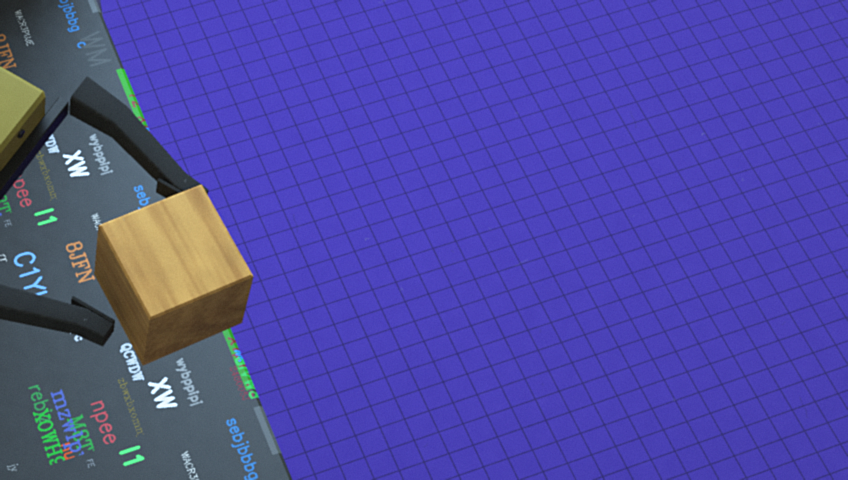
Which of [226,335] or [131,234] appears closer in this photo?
[131,234]

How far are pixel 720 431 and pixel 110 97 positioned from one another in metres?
1.03

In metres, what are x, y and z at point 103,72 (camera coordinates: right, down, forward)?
(-0.214, -0.112, 1.329)

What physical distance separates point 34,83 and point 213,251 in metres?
0.39

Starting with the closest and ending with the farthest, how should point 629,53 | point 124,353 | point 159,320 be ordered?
point 159,320, point 124,353, point 629,53

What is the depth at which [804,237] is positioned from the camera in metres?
2.06

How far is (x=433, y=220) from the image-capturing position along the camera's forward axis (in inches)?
81.18

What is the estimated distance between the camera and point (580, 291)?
2013 mm

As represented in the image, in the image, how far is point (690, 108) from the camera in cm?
215.6

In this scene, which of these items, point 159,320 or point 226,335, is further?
point 226,335

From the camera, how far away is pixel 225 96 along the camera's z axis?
2.15m

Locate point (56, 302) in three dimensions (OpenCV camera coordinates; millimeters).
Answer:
(-180, 31, 976)

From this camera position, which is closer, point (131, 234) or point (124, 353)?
point (131, 234)

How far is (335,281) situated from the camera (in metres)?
2.02

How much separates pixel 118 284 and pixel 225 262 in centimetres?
5.5

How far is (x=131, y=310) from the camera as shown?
983 mm

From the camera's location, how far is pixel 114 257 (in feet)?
3.19

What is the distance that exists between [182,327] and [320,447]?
36.49 inches

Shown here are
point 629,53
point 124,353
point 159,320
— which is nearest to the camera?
point 159,320

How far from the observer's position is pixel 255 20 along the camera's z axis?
221.9cm

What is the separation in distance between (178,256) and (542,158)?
3.829ft

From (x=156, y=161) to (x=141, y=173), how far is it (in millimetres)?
262

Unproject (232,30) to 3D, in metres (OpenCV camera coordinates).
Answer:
(-0.213, -0.233, 2.210)
